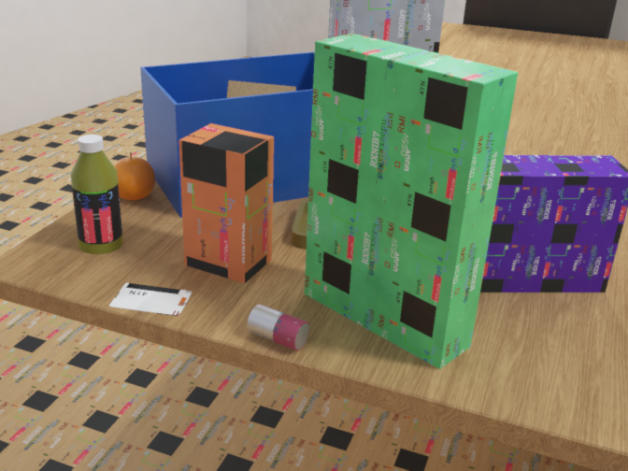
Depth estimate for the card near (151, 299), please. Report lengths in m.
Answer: 0.878
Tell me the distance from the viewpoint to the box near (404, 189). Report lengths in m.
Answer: 0.743
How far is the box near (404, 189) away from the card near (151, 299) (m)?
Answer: 0.336
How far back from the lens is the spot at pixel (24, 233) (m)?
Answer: 2.462
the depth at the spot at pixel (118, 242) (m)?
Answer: 0.980
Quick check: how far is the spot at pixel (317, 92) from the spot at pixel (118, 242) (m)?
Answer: 0.366
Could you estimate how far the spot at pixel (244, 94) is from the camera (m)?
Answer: 1.147
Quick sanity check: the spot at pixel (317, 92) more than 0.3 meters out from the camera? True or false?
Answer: True
